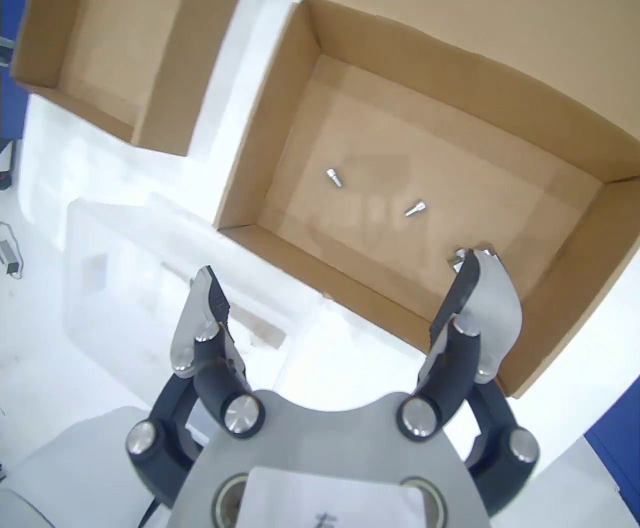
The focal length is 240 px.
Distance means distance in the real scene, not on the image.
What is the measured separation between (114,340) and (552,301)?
507 millimetres

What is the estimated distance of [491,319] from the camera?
0.08 meters

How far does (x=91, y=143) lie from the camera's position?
34.2cm

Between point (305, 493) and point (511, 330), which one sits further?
point (511, 330)

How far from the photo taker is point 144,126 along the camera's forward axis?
0.24 metres

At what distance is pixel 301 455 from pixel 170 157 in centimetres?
37.4

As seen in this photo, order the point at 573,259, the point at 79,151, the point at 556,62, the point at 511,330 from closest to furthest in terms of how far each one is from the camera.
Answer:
1. the point at 511,330
2. the point at 556,62
3. the point at 573,259
4. the point at 79,151

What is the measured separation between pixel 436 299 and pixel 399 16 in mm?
248

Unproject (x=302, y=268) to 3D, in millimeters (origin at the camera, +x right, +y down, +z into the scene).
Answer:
(-23, 17, 247)

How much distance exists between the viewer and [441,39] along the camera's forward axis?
0.16 m

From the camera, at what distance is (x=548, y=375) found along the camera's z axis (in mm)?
245

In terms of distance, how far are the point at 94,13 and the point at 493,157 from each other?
0.59 metres

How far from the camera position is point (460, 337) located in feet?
0.24

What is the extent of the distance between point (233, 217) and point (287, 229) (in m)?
0.06

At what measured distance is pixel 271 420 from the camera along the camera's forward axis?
0.191 ft

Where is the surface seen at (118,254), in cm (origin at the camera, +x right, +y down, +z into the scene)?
(-29.6, 0.5, 32.2)

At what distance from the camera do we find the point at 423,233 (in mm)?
248

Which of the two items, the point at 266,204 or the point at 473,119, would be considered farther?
the point at 266,204

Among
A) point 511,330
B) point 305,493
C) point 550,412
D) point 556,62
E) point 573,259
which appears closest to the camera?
point 305,493

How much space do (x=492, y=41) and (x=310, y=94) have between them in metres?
0.16

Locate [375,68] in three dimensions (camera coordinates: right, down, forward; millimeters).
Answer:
(47, -173, 221)

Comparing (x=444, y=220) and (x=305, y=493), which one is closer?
(x=305, y=493)

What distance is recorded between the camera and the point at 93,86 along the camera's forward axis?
0.32m
